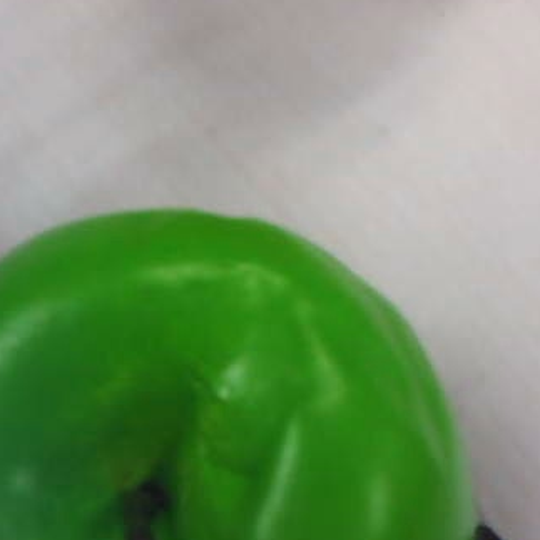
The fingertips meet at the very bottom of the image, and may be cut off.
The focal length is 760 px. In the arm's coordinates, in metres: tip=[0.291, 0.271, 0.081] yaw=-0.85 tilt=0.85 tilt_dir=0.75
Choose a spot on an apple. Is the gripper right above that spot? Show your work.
Apple: at (164, 430)
Going straight down, the gripper lands at: (169, 537)
Offset right in the image ≈ 0.000 m
Offset up in the image ≈ 0.012 m
Image right, in the arm's axes = (cos(yaw), sin(yaw)) = (cos(-0.85), sin(-0.85)) = (0.660, -0.751)
Image up, in the arm's axes = (-sin(yaw), cos(yaw)) = (0.751, 0.660)
Move = offset right * image right + offset up * image up = 0.000 * (0.660, -0.751) + 0.012 * (0.751, 0.660) = (0.009, 0.008) m
Goal = tip + move = (0.291, 0.271) + (0.009, 0.008) = (0.300, 0.279) m
Distance to move = sqrt(0.009^2 + 0.008^2) = 0.012 m
Lined up (within 0.02 m)? 0.012 < 0.02, so yes
